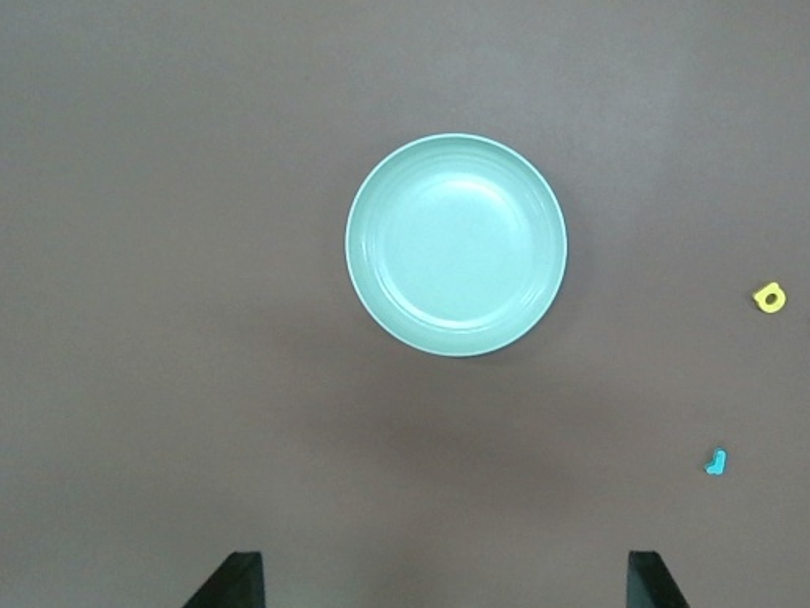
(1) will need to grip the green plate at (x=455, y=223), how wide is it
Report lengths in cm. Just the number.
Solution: 19.6
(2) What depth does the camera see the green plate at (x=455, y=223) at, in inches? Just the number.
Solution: 22.2
